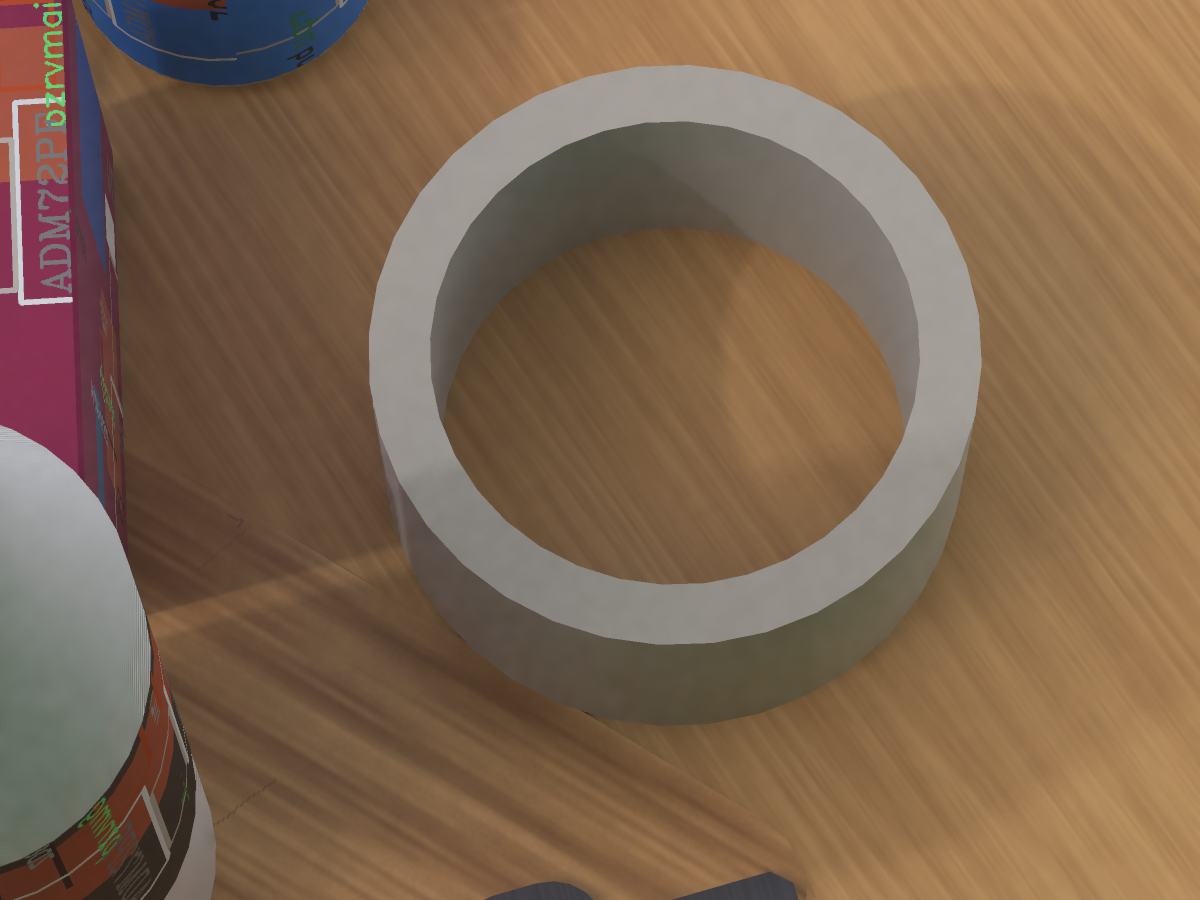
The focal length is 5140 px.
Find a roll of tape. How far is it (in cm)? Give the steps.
Position in the image: (698, 179)
Endpoints: (625, 720), (713, 68)
Apparent size = sqrt((713 - 625)^2 + (720 - 68)^2) = 658 px
Real size ≈ 10.5 cm
Distance from the camera = focal length * real size / apparent size = 5140 * 10.5 / 658 = 82.0 cm
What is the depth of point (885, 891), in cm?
82.0
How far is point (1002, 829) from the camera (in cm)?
82.3
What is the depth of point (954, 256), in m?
0.80
